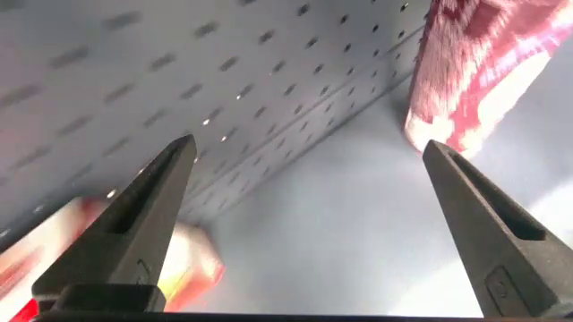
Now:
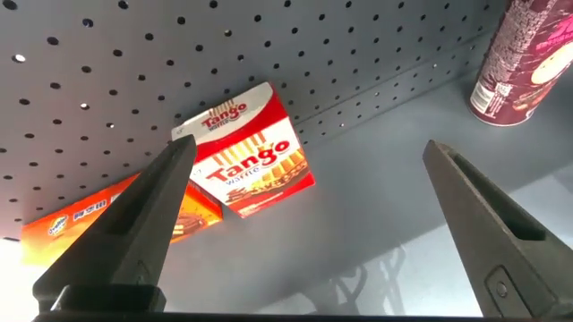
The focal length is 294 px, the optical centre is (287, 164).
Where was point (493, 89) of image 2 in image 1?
[430, 125]
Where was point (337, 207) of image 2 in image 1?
[253, 307]
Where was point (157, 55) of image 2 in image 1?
out of view
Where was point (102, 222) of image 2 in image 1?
on the gripper
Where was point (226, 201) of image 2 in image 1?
out of view
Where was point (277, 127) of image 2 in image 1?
hidden
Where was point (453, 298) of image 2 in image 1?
out of view
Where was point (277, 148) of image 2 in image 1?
hidden
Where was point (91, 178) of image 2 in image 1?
out of view
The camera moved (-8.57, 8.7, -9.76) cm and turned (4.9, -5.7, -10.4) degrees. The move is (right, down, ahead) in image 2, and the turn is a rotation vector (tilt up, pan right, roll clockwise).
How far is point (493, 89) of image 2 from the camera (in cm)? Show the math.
Match in image 1: (430, 125)
Lens distortion: small
With the camera's turn undone = (430, 125) rotated by (-4.9, 5.7, 10.4) degrees = (470, 179)
Shift in y = 179 - 89 = 90 px
Pixels from centre = 179 - 164 = 15 px
Depth = (focal length · move down - pixels from centre · move ahead) / shift = (294 · 8.7 - 15 · (-9.76)) / 90 = (2557.8 - (-146.4)) / 90 = 2704.2 / 90 = 30.0 cm
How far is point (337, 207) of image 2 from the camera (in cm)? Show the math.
Match in image 1: (253, 307)
Lens distortion: small
With the camera's turn undone = (253, 307) rotated by (-4.9, 5.7, 10.4) degrees = (253, 331)
Shift in y = 331 - 207 = 124 px
Pixels from centre = 331 - 164 = 167 px
Depth = (focal length · move down - pixels from centre · move ahead) / shift = (294 · 8.7 - 167 · (-9.76)) / 124 = (2557.8 - (-1629.92)) / 124 = 4187.72 / 124 = 33.8 cm
